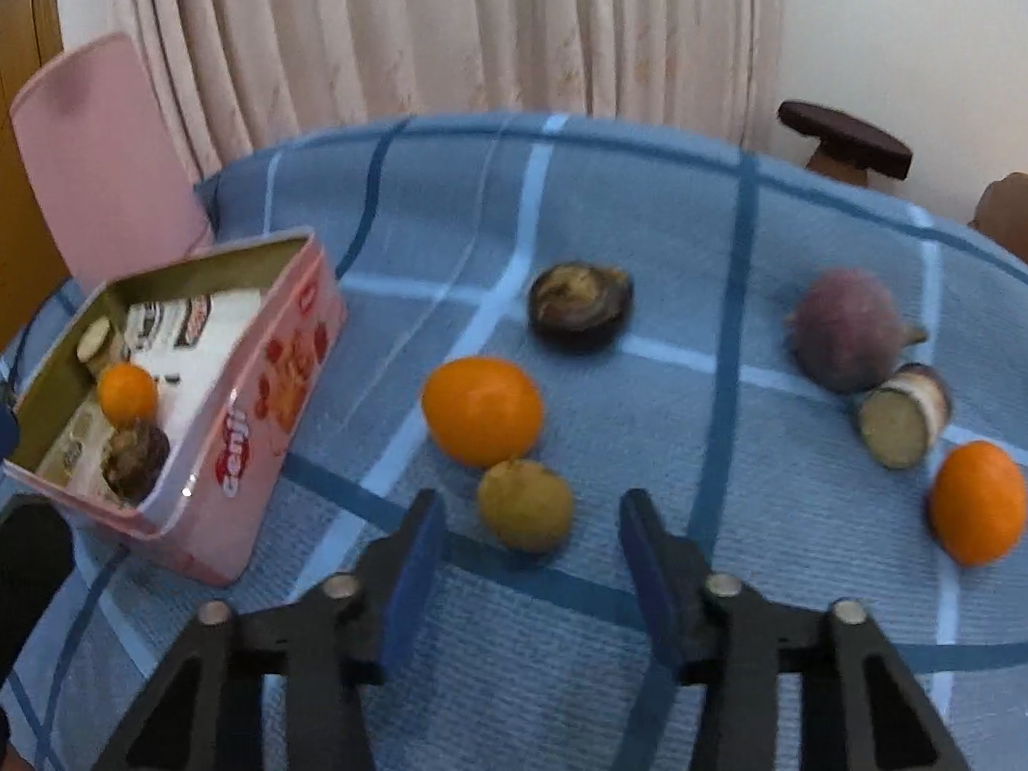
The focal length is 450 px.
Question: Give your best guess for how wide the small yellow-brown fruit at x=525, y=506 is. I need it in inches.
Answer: That'd be about 1.1 inches.

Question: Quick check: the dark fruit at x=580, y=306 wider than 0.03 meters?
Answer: Yes.

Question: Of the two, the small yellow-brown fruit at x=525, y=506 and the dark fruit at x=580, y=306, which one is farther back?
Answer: The dark fruit is the farther one.

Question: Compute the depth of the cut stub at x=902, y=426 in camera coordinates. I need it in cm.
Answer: Looks like 11.9 centimeters.

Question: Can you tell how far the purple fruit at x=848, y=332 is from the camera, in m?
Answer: I'd estimate 0.130 meters.

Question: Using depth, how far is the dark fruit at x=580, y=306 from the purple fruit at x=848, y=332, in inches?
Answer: Somewhere around 4.1 inches.

